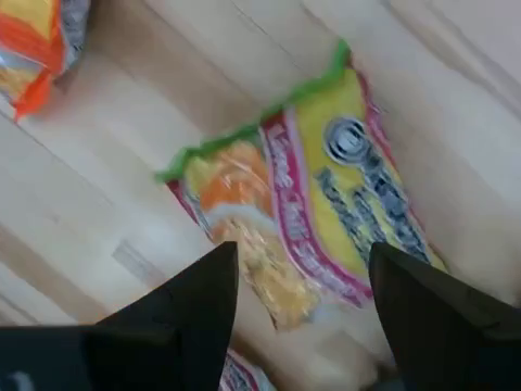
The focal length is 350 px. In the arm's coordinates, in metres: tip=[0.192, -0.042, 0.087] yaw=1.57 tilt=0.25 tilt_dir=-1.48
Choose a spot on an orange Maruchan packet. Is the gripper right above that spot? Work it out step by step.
Orange Maruchan packet: at (22, 36)
Spot straight below the gripper: (328, 190)
Gap right in the image ≈ -0.149 m
Gap up in the image ≈ 0.067 m
Image right, in the arm's axes = (cos(yaw), sin(yaw)) = (cos(1.57), sin(1.57)) = (0.001, 1.000)
Image up, in the arm's axes = (-sin(yaw), cos(yaw)) = (-1.000, 0.001)
Move = gap right · image right + gap up · image up = -0.149 · (0.001, 1.000) + 0.067 · (-1.000, 0.001) = (-0.067, -0.149) m
Goal = tip + move = (0.192, -0.042) + (-0.067, -0.149) = (0.125, -0.191) m
Length of the move = √((-0.067)² + (-0.149)²) = 0.163 m
Lined up (within 0.02 m)? 0.163 ≥ 0.02, so no
